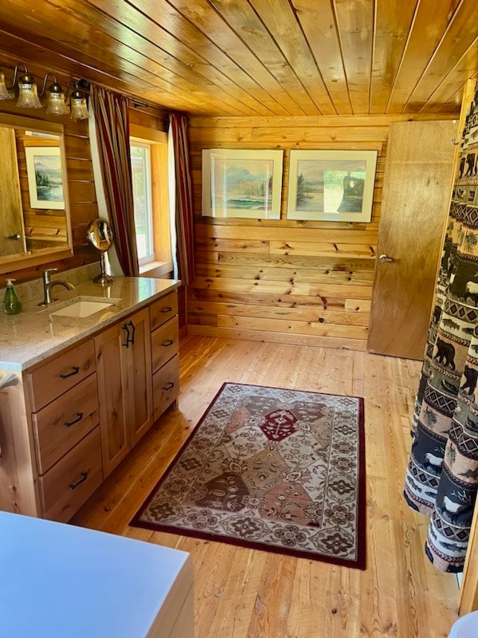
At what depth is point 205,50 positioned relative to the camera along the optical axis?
205 cm

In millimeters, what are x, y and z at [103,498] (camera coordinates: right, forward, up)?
(-674, 2264, -893)

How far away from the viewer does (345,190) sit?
3.99 metres

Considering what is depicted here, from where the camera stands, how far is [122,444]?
2.37 m

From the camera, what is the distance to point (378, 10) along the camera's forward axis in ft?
5.09

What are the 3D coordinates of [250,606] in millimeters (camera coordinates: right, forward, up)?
(43, 1694, -1073)

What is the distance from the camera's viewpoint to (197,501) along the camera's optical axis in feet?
7.39

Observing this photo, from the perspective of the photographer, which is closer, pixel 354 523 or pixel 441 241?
pixel 354 523

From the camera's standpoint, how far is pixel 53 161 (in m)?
2.51

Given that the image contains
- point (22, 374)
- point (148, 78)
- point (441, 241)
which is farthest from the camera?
point (441, 241)

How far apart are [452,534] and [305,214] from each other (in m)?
3.04

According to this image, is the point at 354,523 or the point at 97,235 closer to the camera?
the point at 354,523

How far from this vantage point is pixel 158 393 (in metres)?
2.79

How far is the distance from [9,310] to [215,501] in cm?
136

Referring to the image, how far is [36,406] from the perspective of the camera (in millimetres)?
1659

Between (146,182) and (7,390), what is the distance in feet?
9.22

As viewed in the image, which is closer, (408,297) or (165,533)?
(165,533)

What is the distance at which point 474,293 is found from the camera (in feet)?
5.02

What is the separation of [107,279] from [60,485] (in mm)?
1392

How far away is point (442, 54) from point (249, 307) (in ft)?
9.31

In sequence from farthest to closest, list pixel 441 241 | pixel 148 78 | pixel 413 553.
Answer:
pixel 441 241 → pixel 148 78 → pixel 413 553

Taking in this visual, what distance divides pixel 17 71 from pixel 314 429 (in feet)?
8.45

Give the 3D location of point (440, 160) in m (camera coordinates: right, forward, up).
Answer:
(1.62, 3.65, 1.27)
